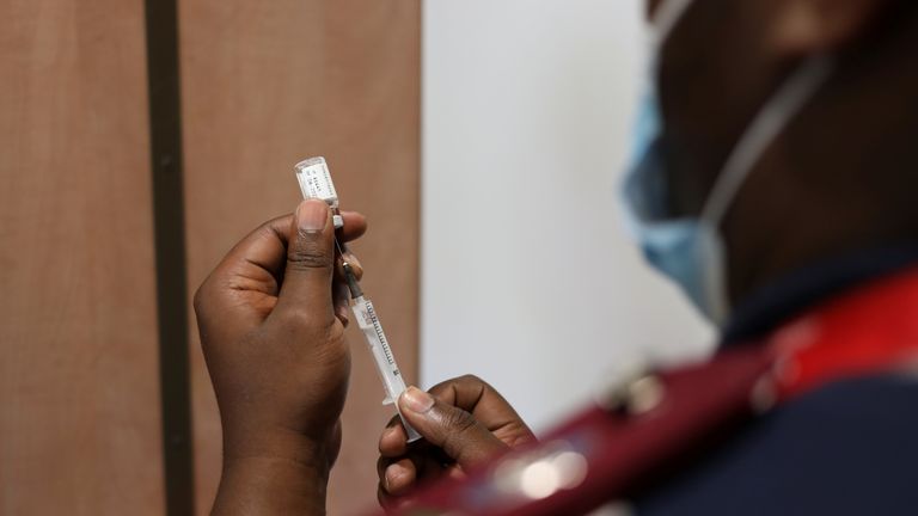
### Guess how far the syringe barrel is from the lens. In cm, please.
Approximately 70.9 cm

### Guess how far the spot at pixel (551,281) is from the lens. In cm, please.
Approximately 89.2 cm

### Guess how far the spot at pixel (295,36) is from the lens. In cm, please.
Approximately 90.1 cm

